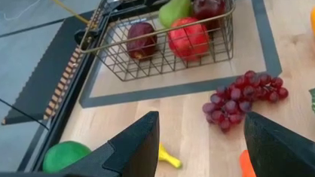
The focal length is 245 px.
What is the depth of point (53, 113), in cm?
183.9
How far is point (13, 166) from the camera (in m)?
1.651
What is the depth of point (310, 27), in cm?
45.7
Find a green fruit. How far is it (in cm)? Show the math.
Location: (173, 9)
Edge pixels: (159, 19), (190, 0)
Span in the image = sqrt((190 - 159)^2 + (19 - 0)^2) = 36 px
Real span ≈ 7.9 cm
Depth = focal length * real span / span in the image = 245 * 7.9 / 36 = 53.8 cm
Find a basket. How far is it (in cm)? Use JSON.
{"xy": [161, 58], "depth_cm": 53.7}
